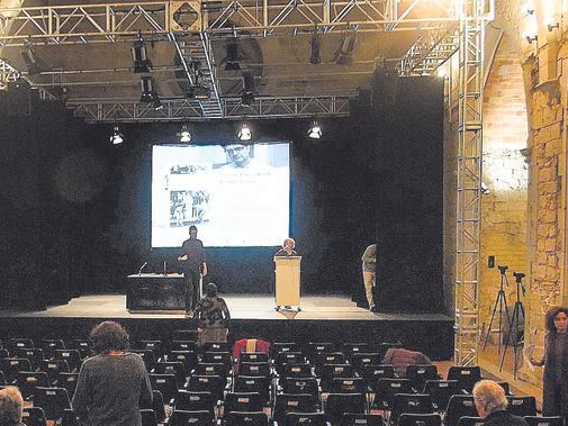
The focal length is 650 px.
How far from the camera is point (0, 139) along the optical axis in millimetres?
12118

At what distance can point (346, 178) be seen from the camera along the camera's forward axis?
16939 mm

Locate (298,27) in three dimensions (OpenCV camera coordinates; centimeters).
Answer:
(17, -268, 955)

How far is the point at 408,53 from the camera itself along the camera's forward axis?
42.1 feet

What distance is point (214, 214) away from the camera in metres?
15.1

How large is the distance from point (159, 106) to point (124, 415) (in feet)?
32.6

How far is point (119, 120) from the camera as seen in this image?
15.5 meters

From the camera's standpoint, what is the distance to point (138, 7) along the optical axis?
31.2 feet

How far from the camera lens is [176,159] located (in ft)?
49.8

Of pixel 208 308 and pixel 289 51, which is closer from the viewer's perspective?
pixel 208 308

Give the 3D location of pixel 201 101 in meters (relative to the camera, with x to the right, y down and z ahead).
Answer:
(-1.88, -2.50, 14.52)

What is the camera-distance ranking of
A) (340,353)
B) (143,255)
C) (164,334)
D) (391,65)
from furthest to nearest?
(143,255), (391,65), (164,334), (340,353)

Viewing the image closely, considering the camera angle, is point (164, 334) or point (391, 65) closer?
point (164, 334)

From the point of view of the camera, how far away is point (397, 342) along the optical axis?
37.0 ft

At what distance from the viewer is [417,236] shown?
12.5m

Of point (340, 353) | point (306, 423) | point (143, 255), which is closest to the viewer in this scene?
point (306, 423)

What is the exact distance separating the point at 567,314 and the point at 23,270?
9.73 m

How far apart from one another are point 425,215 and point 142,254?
300 inches

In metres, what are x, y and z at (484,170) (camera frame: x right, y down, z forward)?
(3.76, -0.84, 13.52)

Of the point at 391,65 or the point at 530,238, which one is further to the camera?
the point at 391,65

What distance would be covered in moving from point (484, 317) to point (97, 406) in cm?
1029

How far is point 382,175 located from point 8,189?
7.26m

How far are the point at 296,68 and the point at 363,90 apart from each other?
2960 millimetres
